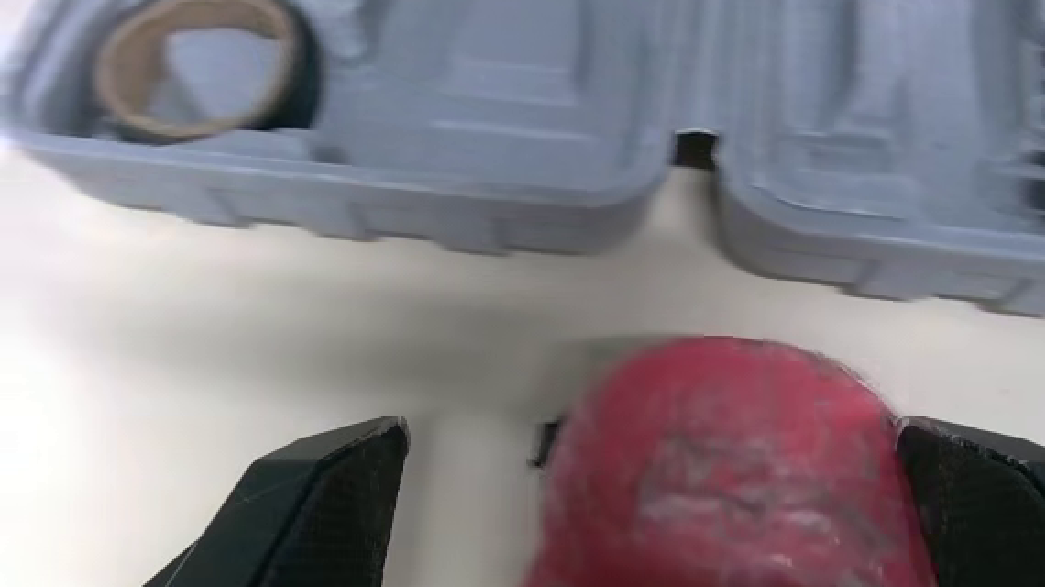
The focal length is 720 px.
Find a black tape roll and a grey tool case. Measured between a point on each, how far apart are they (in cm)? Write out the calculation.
Black tape roll: pixel (129, 66), depth ~ 13.8 cm
Grey tool case: pixel (510, 88), depth ~ 14.1 cm
Gap across the image ~ 7.4 cm
Depth gap = 14.1 - 13.8 = 0.3 cm
Total distance = sqrt(gap across the image**2 + depth gap**2) = sqrt(7.4**2 + 0.3**2) = 7.4 cm
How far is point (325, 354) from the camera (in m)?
0.13
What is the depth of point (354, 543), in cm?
7.9
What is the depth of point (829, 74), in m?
0.14
